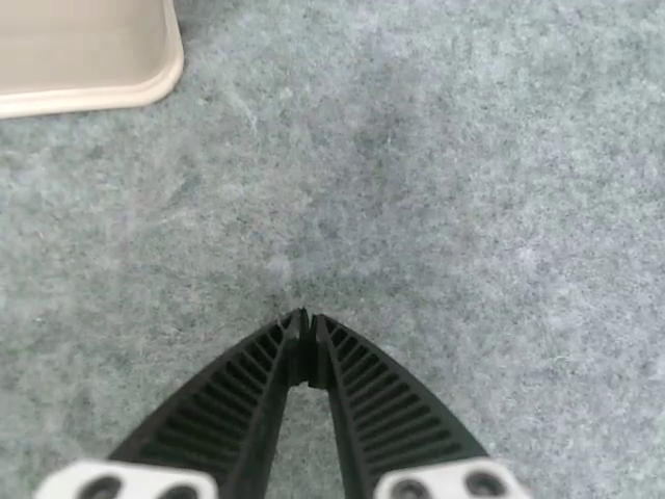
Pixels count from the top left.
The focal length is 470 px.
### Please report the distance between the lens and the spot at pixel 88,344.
13.2 cm

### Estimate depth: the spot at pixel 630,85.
18.9 cm

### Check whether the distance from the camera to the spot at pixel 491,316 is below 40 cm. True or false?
True

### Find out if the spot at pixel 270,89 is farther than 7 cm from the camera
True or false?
True

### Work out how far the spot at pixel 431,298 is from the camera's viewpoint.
15.4 cm

